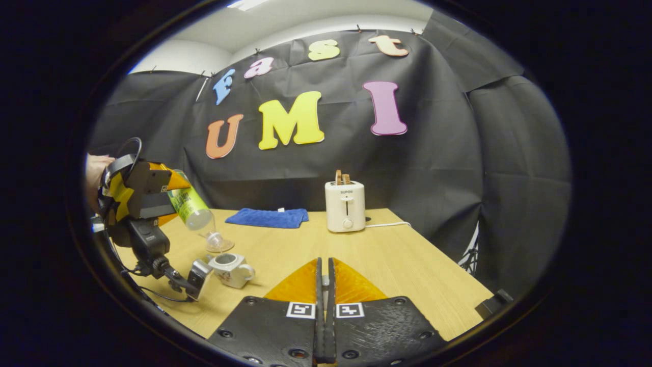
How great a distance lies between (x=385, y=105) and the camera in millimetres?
581

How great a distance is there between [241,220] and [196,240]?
0.806 ft

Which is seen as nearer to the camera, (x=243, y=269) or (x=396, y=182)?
(x=243, y=269)

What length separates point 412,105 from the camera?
558mm

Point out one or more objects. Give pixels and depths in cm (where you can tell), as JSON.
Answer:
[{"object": "white toaster", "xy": [345, 205], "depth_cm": 48.9}, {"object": "folded blue cloth", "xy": [267, 217], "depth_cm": 65.0}, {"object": "tilted bottle", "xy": [191, 209]}, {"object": "teapot", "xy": [232, 267], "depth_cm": 20.0}, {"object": "wooden table", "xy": [407, 265], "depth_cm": 26.8}]

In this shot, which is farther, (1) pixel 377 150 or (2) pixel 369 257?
(1) pixel 377 150

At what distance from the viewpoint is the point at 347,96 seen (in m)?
0.652

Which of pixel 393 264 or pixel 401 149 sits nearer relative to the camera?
pixel 393 264

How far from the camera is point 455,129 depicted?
19.68 inches

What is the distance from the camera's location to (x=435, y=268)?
22.8cm

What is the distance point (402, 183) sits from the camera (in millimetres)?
662

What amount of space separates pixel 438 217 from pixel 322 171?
1.898 feet

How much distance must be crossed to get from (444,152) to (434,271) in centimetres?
56.9

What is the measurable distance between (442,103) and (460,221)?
0.606m

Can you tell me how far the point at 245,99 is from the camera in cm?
78.5

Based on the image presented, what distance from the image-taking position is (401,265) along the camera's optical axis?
0.274 metres

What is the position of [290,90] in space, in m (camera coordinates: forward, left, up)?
(0.719, 0.204, 0.600)

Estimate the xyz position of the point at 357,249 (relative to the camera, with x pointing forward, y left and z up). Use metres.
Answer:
(0.381, -0.077, -0.178)
